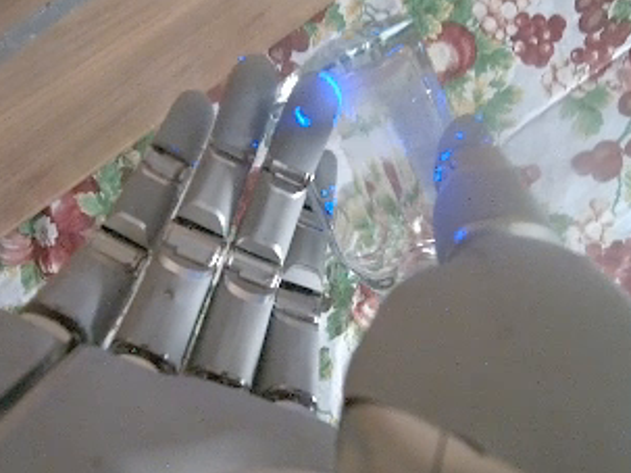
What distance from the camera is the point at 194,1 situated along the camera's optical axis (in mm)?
338

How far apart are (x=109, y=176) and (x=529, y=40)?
0.485 metres

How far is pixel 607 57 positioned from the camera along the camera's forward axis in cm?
55.0

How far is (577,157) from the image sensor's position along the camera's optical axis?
1.791ft

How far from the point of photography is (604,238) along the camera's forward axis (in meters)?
0.547

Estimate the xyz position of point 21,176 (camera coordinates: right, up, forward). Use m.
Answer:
(-0.257, 0.048, 0.389)

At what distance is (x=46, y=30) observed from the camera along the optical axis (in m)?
0.260

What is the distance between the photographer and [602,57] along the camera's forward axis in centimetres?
55.0

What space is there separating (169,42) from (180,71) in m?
0.062

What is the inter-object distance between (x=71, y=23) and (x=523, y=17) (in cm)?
47.5

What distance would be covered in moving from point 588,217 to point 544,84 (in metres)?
0.145

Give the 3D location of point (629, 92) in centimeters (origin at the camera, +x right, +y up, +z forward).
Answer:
(34.1, 14.4, 55.0)

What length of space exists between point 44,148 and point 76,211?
0.142 meters

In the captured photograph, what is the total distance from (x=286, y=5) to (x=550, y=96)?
307mm

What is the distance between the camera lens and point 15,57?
26.1 cm

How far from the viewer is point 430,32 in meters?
0.540

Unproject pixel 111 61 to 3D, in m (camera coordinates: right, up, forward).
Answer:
(-0.148, 0.116, 0.331)

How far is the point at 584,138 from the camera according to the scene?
21.52 inches
